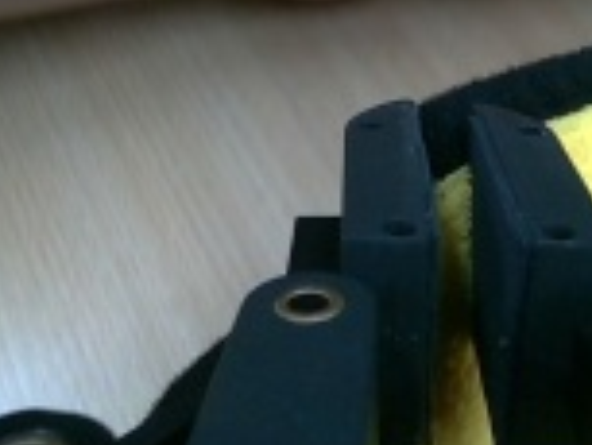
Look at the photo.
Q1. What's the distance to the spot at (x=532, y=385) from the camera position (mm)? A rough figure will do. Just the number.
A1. 81

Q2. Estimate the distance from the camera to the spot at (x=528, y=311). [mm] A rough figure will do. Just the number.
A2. 79

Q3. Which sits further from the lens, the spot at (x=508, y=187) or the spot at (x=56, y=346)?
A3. spot at (x=56, y=346)

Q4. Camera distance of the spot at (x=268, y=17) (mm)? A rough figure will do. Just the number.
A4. 199

